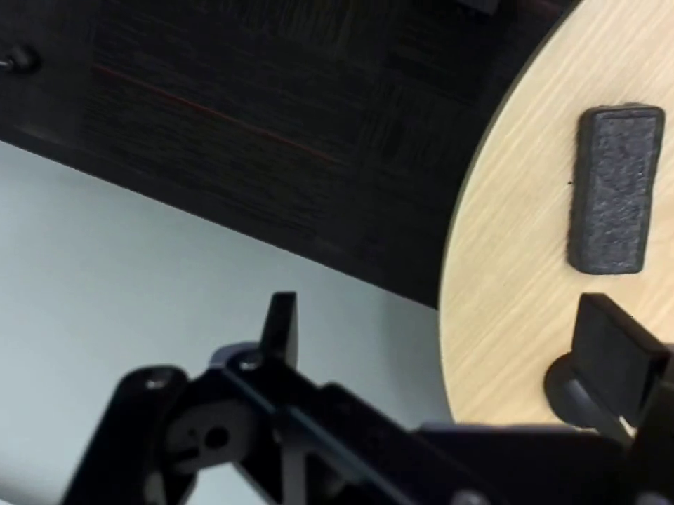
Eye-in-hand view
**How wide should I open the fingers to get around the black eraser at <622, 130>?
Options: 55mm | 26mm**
55mm

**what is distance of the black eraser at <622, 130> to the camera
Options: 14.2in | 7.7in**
14.2in

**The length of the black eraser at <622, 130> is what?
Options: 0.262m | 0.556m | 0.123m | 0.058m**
0.123m

